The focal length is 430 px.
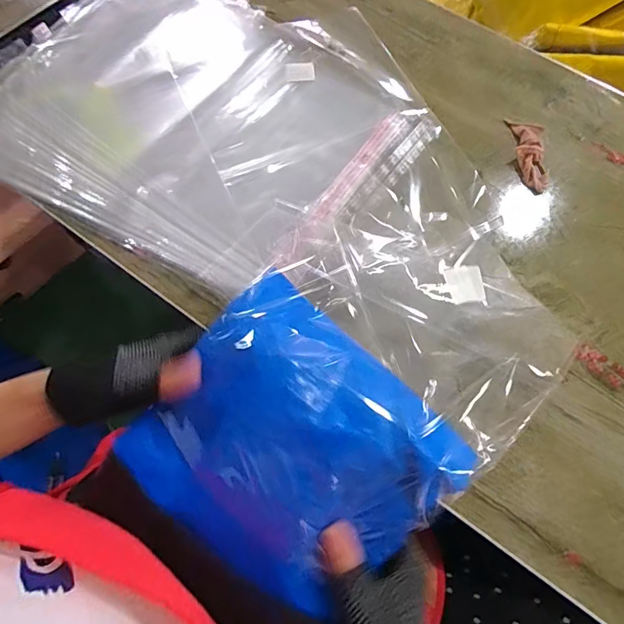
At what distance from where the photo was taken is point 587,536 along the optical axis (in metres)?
0.400

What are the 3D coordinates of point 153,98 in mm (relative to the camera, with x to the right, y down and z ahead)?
(-213, -297, 595)

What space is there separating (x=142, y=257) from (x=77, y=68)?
0.303 meters

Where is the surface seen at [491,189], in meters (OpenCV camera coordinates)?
(0.232, -0.158, 0.508)

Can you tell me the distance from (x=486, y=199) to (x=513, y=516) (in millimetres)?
354

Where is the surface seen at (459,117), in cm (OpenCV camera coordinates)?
(20.7, -27.2, 54.9)

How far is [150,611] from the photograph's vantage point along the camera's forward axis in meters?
0.274

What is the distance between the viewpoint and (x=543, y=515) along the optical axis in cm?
40.8

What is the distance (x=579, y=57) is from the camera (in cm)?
54.8

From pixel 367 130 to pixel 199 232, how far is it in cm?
25.5

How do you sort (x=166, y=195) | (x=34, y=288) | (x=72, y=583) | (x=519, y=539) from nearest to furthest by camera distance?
(x=72, y=583) < (x=519, y=539) < (x=166, y=195) < (x=34, y=288)

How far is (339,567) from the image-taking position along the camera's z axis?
0.320 metres

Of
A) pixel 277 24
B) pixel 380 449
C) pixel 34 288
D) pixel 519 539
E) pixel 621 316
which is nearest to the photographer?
pixel 380 449

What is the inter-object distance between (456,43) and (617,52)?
0.238m

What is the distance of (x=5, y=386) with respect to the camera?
0.374 m

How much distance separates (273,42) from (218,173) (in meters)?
0.236

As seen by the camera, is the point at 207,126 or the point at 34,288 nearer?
the point at 207,126

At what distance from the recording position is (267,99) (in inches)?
22.72

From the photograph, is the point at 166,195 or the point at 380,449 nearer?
the point at 380,449

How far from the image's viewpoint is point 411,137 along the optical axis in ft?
1.755

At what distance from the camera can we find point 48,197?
1.848 feet

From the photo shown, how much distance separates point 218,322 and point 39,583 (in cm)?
18.2

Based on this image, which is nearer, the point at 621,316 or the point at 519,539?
the point at 519,539
